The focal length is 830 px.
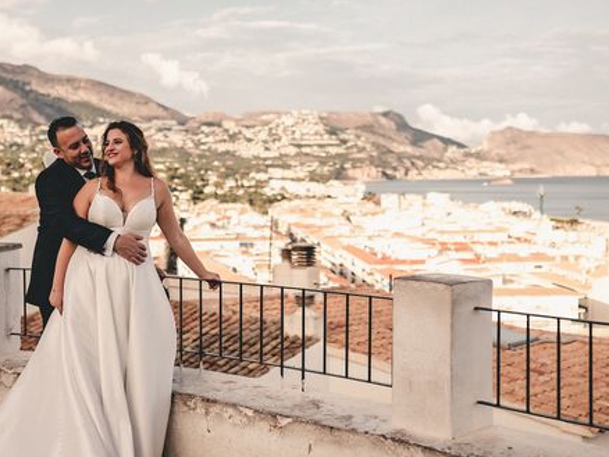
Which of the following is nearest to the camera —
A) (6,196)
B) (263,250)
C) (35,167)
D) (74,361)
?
(74,361)

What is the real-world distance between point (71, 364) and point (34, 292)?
69 centimetres

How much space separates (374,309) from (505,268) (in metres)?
28.9

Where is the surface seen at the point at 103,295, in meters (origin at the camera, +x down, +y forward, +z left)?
(0.34, 4.25, 1.04)

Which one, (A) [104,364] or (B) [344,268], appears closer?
(A) [104,364]

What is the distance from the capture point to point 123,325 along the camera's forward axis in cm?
428

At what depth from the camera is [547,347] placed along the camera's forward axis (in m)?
15.1

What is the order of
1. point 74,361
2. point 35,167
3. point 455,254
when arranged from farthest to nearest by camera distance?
1. point 35,167
2. point 455,254
3. point 74,361

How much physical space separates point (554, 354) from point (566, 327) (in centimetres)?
1378

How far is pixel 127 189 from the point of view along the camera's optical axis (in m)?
4.28

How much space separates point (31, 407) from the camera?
168 inches

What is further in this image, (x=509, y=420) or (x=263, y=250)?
(x=263, y=250)

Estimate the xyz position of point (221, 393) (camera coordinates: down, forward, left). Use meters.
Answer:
(0.95, 4.74, 0.47)

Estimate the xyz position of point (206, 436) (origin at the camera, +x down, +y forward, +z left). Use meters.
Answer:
(1.18, 4.68, 0.56)

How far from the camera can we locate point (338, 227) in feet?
239

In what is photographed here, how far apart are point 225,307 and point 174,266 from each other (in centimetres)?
769

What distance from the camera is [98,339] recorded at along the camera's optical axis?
168 inches

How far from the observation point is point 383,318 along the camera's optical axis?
15.8 m

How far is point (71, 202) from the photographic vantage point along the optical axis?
4.45 meters

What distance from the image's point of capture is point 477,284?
3972 millimetres

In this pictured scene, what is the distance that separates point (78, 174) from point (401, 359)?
2.04 metres

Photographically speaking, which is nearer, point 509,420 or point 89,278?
point 89,278

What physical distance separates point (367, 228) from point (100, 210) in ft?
242
